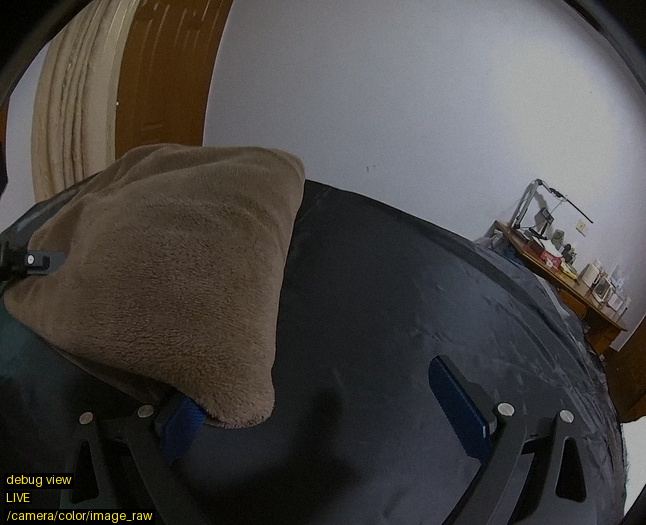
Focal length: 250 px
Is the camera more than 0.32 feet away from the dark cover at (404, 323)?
Yes.
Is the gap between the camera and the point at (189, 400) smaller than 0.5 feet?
Yes.
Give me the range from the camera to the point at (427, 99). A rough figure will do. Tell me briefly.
4 feet, roughly.
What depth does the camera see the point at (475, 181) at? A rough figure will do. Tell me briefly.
Its depth is about 4 feet.
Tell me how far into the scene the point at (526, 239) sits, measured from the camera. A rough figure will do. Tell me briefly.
Maybe 4 feet.
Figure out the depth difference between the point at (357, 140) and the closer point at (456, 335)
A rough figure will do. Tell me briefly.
Around 4 feet deeper.
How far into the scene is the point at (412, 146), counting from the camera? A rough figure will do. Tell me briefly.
Close to 4 feet.
